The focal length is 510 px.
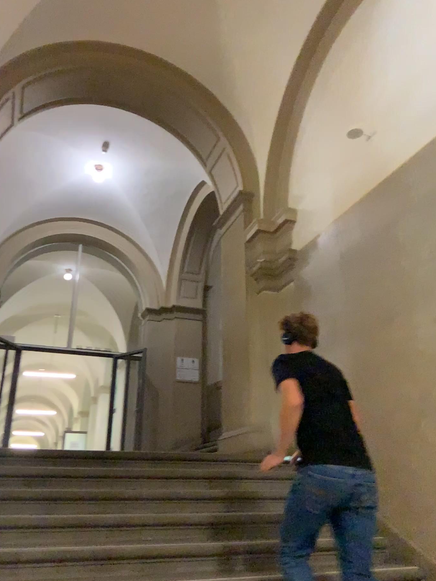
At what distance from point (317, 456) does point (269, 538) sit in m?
1.32

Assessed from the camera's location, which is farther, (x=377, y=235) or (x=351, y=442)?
(x=377, y=235)

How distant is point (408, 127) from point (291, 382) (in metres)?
2.54

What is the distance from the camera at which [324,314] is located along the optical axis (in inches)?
186

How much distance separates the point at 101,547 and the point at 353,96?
4.18 metres

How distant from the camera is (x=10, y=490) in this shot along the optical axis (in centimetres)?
350

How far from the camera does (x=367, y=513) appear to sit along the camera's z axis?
2250 millimetres

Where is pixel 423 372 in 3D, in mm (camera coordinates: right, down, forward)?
(1340, 535, 3337)

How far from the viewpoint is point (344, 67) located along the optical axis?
16.2 ft

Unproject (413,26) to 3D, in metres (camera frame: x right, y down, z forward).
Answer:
(1.54, -2.08, 4.05)

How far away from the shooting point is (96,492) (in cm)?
358

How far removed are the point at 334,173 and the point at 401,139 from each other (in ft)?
3.05

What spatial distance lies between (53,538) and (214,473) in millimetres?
1539

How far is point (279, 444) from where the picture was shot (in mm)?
2283

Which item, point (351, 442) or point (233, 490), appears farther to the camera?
point (233, 490)

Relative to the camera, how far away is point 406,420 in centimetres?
349

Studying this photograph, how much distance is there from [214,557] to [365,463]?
1291mm

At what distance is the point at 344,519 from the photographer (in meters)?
2.31

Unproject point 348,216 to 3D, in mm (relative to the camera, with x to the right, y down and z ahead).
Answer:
(1170, -663, 4579)

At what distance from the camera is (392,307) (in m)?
3.79
